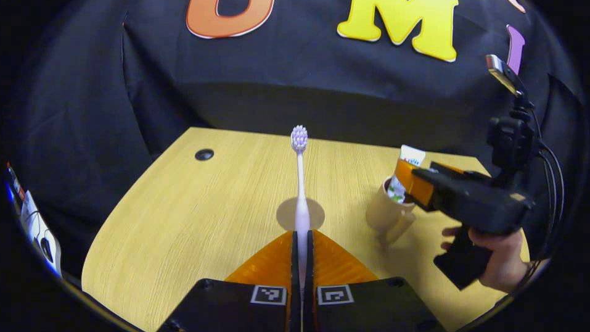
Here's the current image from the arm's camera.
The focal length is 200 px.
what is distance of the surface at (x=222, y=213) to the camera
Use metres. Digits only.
0.323
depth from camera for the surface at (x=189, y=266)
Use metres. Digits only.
0.223
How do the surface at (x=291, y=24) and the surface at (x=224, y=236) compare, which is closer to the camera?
surface at (x=224, y=236)
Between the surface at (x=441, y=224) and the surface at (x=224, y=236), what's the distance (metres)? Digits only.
0.422
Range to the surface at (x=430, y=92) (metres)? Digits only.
0.454
